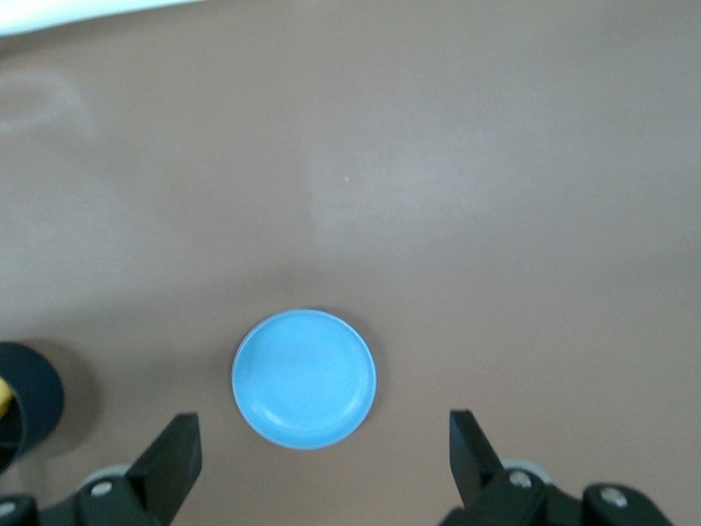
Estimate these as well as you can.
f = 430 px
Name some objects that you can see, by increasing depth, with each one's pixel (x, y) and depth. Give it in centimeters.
dark blue cup: [35, 410]; 54.1 cm
blue plate: [305, 379]; 60.1 cm

